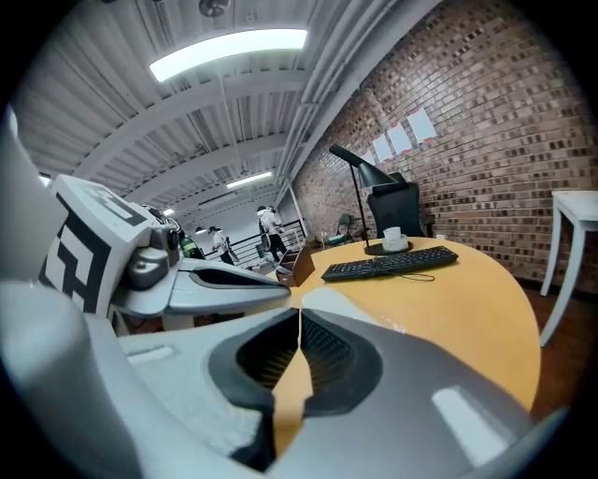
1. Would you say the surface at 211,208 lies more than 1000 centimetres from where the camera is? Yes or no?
No
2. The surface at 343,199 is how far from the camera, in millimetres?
I'd estimate 2592 millimetres.
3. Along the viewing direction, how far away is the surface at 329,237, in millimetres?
Somewhere near 3762 millimetres.
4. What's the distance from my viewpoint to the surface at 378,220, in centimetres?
The depth is 134.5 centimetres.
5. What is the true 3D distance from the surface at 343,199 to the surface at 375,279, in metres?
2.425 metres
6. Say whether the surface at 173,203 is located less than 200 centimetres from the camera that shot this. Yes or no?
No
